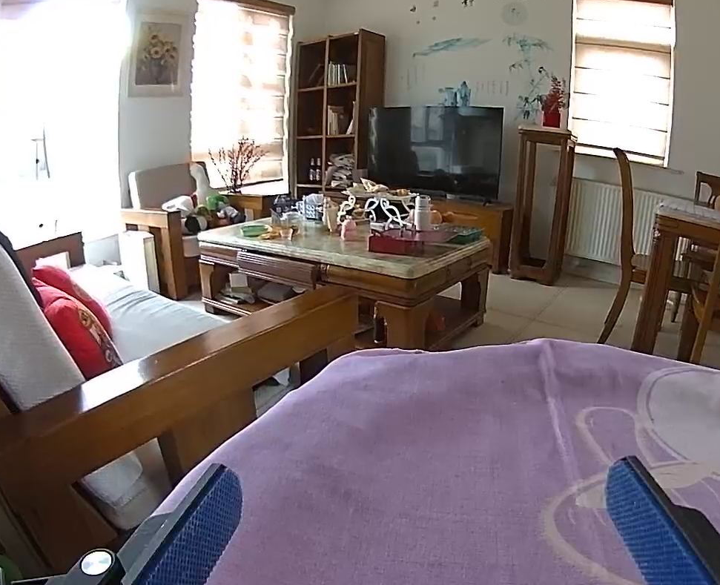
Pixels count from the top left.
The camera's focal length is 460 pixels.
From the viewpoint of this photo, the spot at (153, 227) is 293 cm away.
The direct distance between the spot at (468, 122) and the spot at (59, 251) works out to 313 cm.
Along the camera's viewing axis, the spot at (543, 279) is 320 cm out.
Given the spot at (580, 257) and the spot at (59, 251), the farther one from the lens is the spot at (580, 257).
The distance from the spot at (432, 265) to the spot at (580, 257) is 211 cm.
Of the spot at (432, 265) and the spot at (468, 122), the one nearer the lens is the spot at (432, 265).
